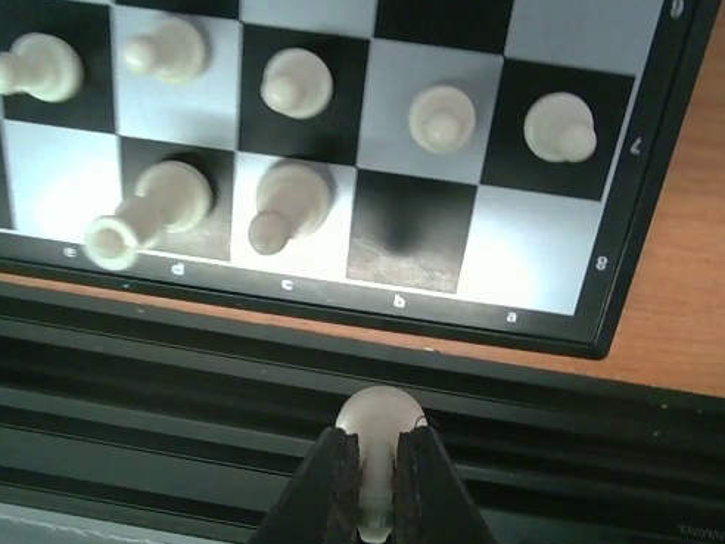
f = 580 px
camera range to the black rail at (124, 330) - 22.0 centimetres.
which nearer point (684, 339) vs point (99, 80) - Point (99, 80).
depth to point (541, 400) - 21.5 centimetres.
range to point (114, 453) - 21.9 centimetres.
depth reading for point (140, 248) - 12.3 centimetres.
